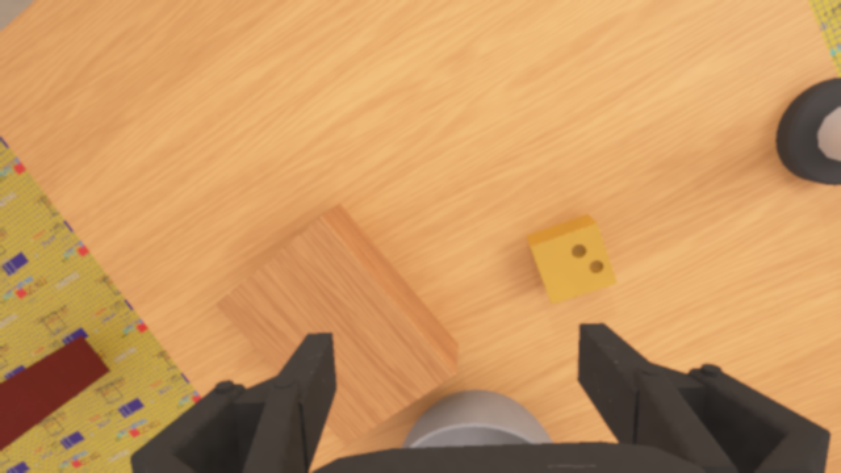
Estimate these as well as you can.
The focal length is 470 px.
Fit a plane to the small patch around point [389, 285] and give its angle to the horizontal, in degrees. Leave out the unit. 89
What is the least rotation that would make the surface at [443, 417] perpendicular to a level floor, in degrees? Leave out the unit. 5
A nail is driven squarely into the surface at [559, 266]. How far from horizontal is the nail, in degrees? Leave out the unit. 90
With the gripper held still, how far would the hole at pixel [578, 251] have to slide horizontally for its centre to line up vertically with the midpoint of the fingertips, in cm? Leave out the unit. 11
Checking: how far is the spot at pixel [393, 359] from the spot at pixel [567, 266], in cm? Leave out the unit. 18
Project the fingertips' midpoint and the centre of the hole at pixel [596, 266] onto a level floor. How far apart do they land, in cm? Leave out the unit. 13
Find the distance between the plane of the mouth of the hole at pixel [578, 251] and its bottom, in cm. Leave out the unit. 1
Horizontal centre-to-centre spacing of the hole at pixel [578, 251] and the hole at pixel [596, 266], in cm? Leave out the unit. 2
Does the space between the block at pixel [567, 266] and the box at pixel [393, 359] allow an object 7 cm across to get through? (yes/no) yes
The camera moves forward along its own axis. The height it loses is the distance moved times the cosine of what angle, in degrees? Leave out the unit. 17
